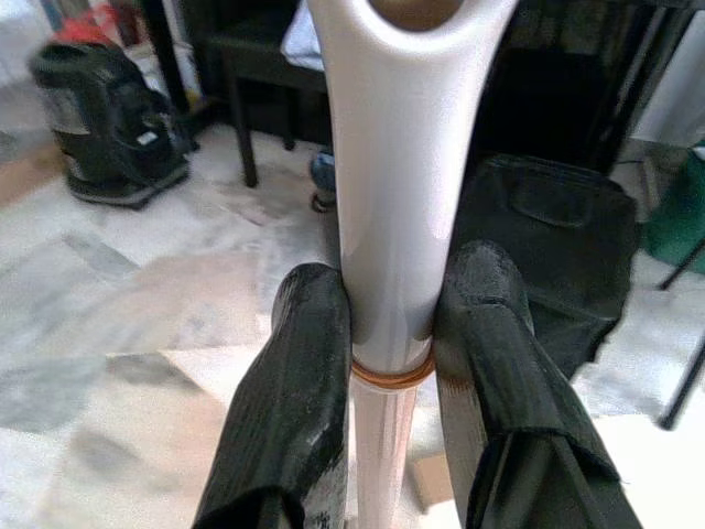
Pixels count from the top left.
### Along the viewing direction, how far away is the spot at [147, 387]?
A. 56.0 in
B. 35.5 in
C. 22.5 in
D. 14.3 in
B. 35.5 in

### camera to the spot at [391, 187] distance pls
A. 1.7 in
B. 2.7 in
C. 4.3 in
B. 2.7 in

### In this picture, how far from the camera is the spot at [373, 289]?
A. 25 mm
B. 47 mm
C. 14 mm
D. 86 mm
D. 86 mm

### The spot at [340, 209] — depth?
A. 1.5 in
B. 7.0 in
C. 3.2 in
C. 3.2 in

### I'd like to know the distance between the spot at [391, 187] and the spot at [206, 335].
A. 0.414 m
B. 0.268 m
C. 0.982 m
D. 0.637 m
C. 0.982 m

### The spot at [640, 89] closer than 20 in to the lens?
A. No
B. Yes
A. No

